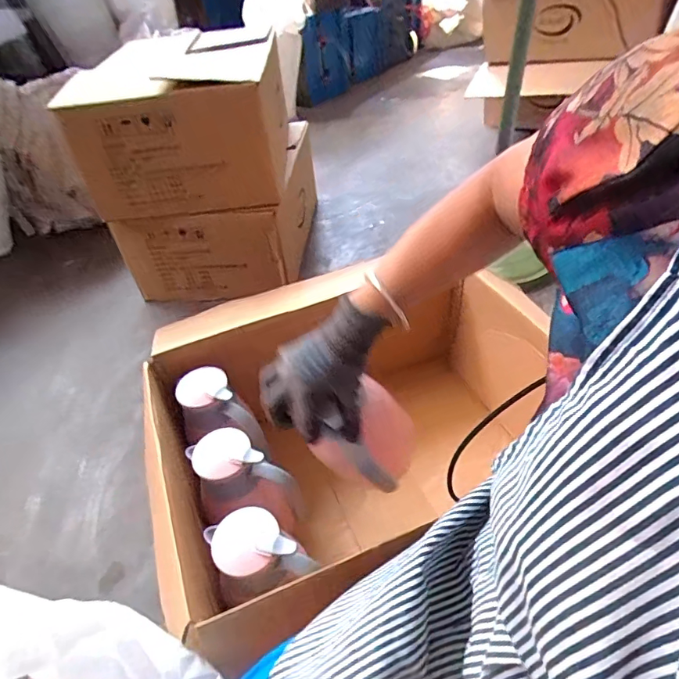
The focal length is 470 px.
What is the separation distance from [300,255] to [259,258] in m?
0.165

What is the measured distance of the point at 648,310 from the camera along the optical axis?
198 mm

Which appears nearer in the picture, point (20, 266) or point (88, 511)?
point (88, 511)

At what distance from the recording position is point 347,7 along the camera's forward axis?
233.5cm

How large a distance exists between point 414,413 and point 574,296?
0.733 m

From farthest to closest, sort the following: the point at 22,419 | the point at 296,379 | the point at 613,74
the point at 22,419 > the point at 296,379 > the point at 613,74

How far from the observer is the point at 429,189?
1.751 m

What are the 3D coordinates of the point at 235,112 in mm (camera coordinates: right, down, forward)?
(-243, -529, 1084)

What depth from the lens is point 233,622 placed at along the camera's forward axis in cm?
50.5

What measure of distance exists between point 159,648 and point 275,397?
30.0cm

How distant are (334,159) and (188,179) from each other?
1.077 meters

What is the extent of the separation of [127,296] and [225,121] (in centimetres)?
58.7

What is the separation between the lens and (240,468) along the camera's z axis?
26.81 inches

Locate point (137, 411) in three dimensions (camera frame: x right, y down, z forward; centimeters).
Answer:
(-49.8, 17.6, 114.7)

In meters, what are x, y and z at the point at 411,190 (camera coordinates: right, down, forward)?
(0.267, -0.556, 1.737)

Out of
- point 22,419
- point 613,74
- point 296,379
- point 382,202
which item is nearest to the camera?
point 613,74

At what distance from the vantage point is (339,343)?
470 millimetres

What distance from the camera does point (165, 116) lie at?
1032 mm

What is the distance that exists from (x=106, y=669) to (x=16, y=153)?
1731 mm

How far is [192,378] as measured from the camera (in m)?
0.821

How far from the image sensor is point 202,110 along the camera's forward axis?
41.03 inches

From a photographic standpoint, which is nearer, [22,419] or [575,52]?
[22,419]

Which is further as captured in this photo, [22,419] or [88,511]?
[22,419]
